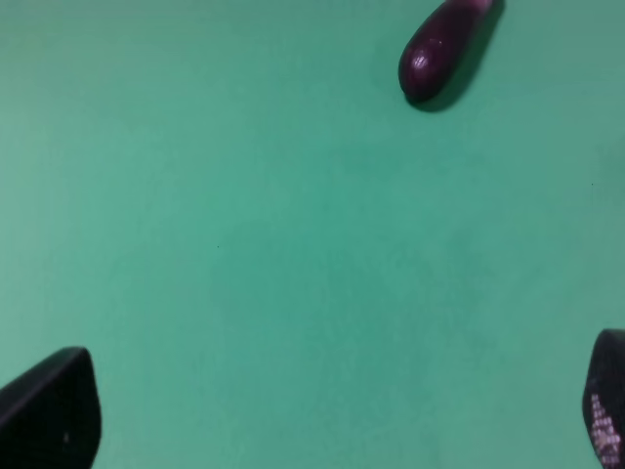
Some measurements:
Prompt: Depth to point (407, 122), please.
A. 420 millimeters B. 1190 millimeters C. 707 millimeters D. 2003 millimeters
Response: A. 420 millimeters

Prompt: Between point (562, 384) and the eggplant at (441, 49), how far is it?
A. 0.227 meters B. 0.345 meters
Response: A. 0.227 meters

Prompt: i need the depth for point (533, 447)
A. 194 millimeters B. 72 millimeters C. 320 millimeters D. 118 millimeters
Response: C. 320 millimeters

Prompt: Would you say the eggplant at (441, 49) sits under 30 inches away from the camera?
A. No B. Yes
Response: B. Yes

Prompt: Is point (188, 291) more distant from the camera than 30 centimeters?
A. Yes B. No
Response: A. Yes

